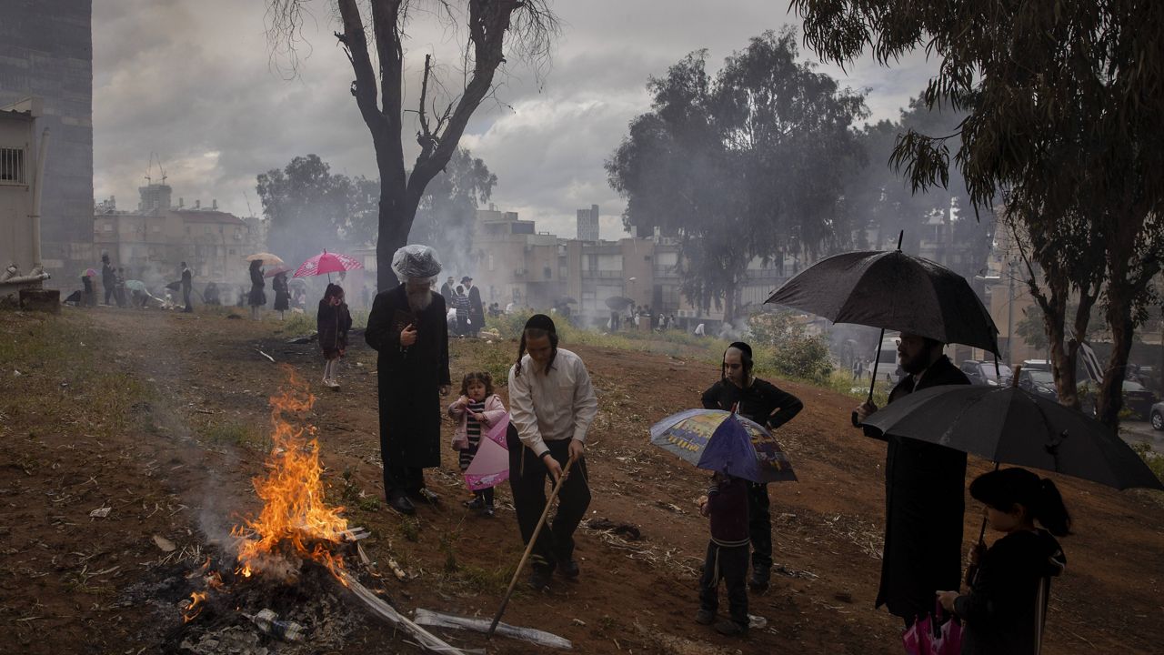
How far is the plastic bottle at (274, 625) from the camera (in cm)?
388.9
